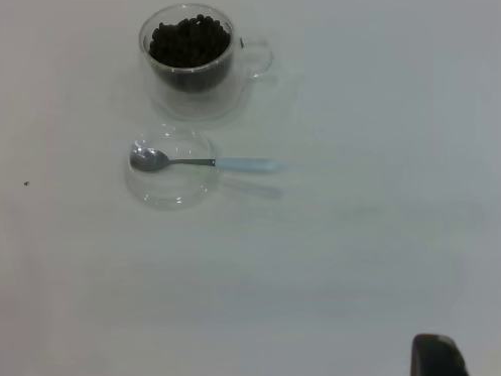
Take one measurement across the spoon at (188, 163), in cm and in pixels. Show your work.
Physical span ≈ 13.2 cm
Edge pixels: (130, 158), (274, 171)
Apparent span = √((274 - 130)² + (171 - 158)²) = 145 px
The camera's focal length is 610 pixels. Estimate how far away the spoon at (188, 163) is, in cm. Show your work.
Depth = focal length · physical span / apparent span = 610 · 13.2 / 145 = 55.5 cm
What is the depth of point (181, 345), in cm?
47.8
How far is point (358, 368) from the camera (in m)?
0.469
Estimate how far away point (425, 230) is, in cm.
53.6
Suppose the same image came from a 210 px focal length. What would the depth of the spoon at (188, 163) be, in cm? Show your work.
Depth = focal length · physical span / apparent span = 210 · 13.2 / 145 = 19.1 cm
